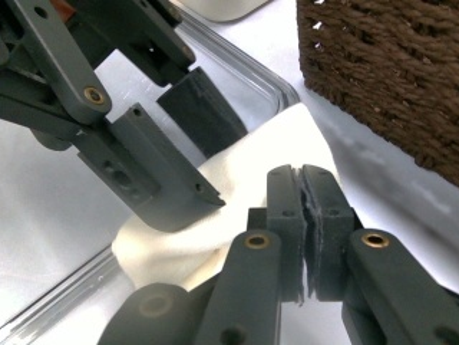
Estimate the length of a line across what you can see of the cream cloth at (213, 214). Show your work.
True size: about 7.5 cm
Edges: (130, 277), (320, 135)
Size in pixels = sqrt((320 - 130)^2 + (277 - 135)^2) = 237 px
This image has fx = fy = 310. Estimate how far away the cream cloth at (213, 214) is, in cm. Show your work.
Depth = focal length * true size / size in pixels = 310 * 7.5 / 237 = 9.8 cm
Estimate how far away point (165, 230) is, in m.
0.09
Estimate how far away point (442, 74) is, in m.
0.12
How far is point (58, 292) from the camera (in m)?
0.13
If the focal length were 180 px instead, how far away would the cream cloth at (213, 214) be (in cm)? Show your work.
Depth = focal length * true size / size in pixels = 180 * 7.5 / 237 = 5.7 cm
